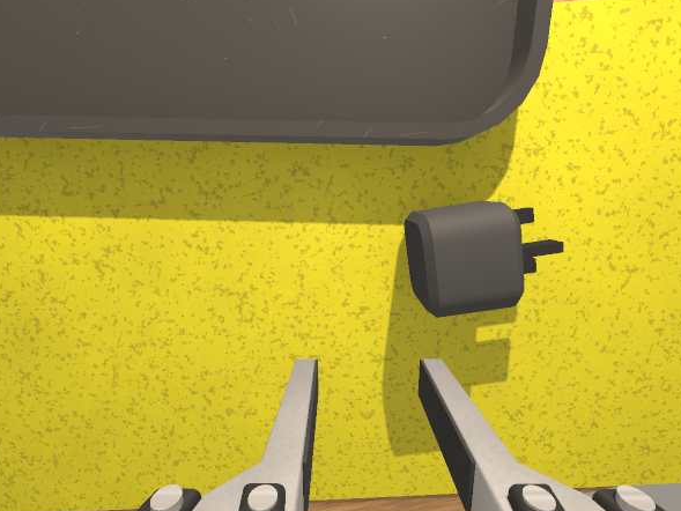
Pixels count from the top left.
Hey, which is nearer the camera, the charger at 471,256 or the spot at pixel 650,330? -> Between the charger at 471,256 and the spot at pixel 650,330, the one more in the foreground is the charger at 471,256.
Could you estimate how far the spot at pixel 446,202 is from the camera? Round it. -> As far as I can tell, the spot at pixel 446,202 is 16 cm from the camera.
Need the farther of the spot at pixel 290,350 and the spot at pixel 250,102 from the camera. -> When the spot at pixel 290,350 and the spot at pixel 250,102 are compared by camera distance, the farther is the spot at pixel 290,350.
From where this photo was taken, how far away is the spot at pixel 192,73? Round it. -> The distance between the lens and the spot at pixel 192,73 is 14 cm.
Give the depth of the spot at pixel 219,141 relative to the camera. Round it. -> The spot at pixel 219,141 is at a depth of 15 cm.
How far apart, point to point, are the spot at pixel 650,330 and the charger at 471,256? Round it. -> The vector from the spot at pixel 650,330 to the charger at 471,256 has a length of 12 cm.
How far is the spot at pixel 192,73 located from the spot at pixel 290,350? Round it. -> The spot at pixel 192,73 and the spot at pixel 290,350 are 13 cm apart.
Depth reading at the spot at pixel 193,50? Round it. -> The spot at pixel 193,50 sits 14 cm from the camera.
